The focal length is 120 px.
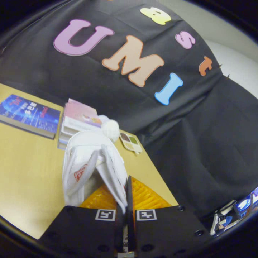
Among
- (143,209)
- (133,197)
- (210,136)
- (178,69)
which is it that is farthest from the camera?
(210,136)

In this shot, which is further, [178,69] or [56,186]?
[178,69]

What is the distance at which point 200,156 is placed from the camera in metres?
0.91

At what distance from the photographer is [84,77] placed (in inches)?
23.87

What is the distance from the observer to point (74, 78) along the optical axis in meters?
0.59

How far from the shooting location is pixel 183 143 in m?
1.04

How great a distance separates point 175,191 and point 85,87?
126.3cm

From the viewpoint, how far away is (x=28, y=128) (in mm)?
296

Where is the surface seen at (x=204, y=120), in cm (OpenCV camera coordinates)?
(74.6, -10.2, 98.7)

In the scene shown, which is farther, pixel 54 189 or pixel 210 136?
pixel 210 136

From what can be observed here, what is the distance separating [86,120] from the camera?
0.44m

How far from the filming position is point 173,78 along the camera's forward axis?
0.82m

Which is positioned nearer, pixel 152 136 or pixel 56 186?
pixel 56 186

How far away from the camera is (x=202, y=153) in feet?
2.98

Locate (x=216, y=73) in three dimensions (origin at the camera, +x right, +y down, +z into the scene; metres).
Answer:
(1.006, -0.737, 0.915)

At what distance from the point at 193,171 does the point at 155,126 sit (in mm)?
613

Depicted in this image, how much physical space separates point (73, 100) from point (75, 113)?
130 mm

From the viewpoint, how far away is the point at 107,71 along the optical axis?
24.96 inches

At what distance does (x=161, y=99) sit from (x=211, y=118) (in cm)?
57.4

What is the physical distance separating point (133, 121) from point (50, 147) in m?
0.67

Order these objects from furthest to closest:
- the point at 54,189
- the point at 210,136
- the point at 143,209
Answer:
the point at 210,136
the point at 54,189
the point at 143,209

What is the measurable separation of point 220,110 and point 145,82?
825mm

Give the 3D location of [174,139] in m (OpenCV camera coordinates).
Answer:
(0.450, 0.109, 1.104)
